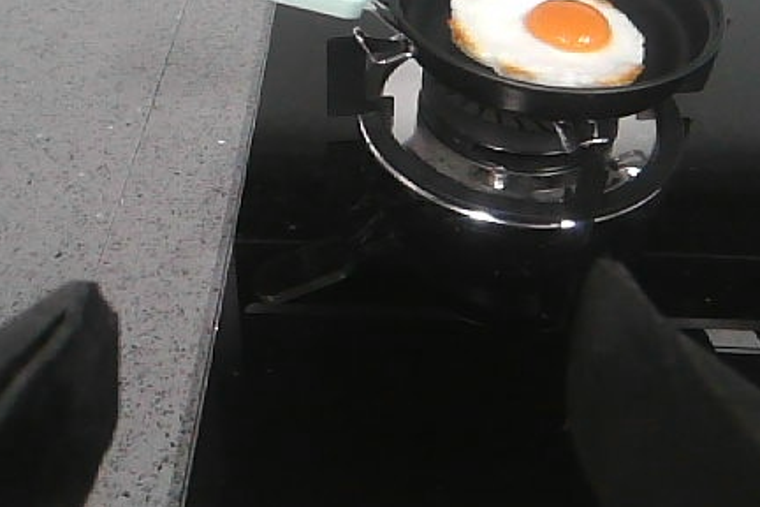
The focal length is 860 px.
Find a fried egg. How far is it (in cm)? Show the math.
Pixel: (544, 30)
Edge pixels: (452, 13), (642, 48)
Size in the image = √((642 − 452)² + (48 − 13)²) = 193 px
Actual size ≈ 9.4 cm
Depth = focal length × actual size / size in the image = 860 × 9.4 / 193 = 41.9 cm
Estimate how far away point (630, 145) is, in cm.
45.9
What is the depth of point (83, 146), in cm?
46.6
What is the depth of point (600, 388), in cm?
10.9
